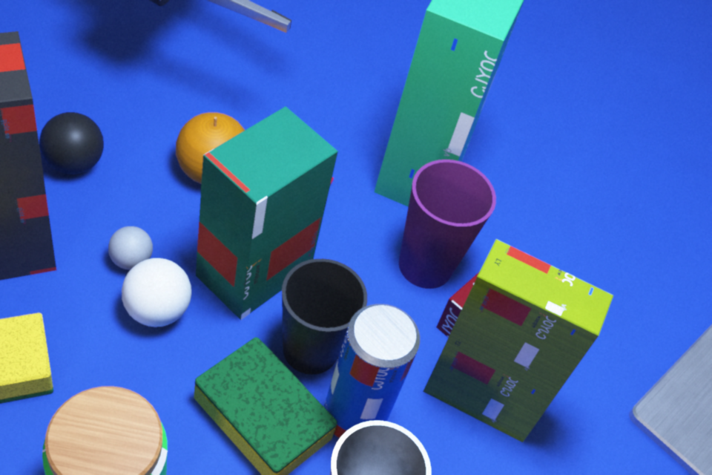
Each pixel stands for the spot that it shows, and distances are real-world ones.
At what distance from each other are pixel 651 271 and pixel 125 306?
0.503 metres

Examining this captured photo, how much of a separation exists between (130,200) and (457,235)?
1.004 ft

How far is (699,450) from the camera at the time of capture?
0.813m

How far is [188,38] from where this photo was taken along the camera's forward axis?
102.4 cm

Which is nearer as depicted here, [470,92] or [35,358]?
[35,358]

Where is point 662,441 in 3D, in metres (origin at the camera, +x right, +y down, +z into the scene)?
(0.260, 0.173, 0.814)

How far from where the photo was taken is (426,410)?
31.72 inches

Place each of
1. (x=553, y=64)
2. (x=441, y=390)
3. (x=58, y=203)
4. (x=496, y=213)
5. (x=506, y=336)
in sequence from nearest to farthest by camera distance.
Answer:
(x=506, y=336) → (x=441, y=390) → (x=58, y=203) → (x=496, y=213) → (x=553, y=64)

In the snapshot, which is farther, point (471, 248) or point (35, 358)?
point (471, 248)

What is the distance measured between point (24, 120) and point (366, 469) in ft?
1.158

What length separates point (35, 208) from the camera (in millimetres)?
753

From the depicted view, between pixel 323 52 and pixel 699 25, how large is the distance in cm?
48.7

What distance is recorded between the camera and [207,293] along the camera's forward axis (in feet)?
2.749

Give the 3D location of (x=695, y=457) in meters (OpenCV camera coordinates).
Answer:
(0.286, 0.185, 0.808)

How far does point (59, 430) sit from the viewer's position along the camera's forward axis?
643mm

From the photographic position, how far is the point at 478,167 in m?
0.983

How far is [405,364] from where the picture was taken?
2.229ft

